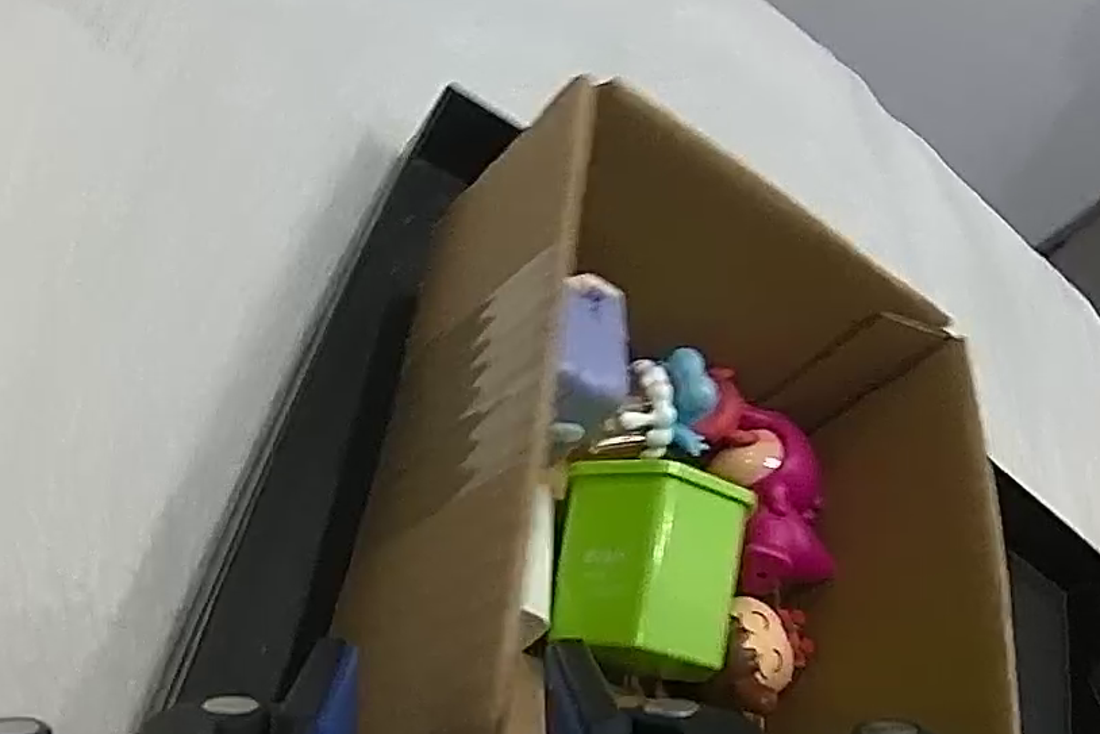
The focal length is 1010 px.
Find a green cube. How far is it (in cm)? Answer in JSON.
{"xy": [652, 537], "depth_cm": 24.4}
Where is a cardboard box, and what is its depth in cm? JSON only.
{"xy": [614, 189], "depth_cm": 26.8}
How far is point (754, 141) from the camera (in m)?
0.511
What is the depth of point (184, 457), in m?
0.254
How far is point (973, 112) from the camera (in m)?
1.492
